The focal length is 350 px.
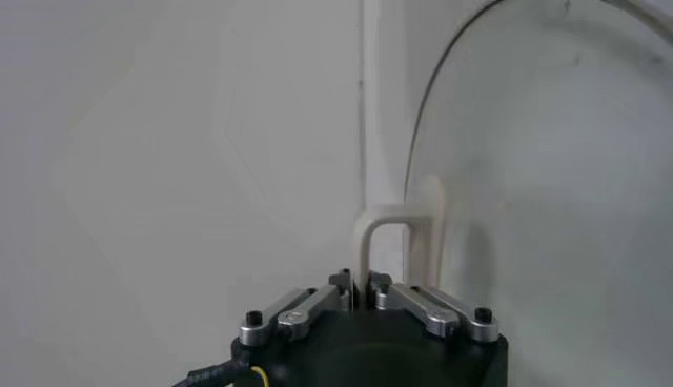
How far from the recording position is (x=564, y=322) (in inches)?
5.92

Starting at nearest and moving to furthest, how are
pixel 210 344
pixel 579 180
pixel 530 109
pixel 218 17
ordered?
pixel 579 180, pixel 530 109, pixel 218 17, pixel 210 344

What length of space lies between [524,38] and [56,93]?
1.934ft

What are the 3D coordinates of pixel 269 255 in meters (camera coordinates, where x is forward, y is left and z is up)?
(0.568, 0.115, -0.095)

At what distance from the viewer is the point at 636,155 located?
116 millimetres

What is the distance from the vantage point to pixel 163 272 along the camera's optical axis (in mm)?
552

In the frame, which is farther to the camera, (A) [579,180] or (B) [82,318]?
(B) [82,318]

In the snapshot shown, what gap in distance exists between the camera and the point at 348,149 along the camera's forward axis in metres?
0.55

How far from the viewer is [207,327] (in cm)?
57.8

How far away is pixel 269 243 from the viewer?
0.56m

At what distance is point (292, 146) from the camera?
0.54 metres

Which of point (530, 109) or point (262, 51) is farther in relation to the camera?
point (262, 51)

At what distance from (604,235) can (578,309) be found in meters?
0.04

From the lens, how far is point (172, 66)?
49.7 centimetres

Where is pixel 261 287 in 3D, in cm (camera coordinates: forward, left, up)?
(57.7, 13.1, -15.1)

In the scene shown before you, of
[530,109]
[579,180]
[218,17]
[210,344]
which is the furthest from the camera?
[210,344]

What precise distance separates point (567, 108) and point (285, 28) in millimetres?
455

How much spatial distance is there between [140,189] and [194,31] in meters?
0.25

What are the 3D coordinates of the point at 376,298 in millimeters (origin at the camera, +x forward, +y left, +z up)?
(208, -22, -61)

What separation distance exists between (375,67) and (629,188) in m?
0.37

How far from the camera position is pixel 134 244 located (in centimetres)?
53.8

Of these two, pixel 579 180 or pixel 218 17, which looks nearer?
pixel 579 180

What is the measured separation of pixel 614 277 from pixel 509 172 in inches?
2.84
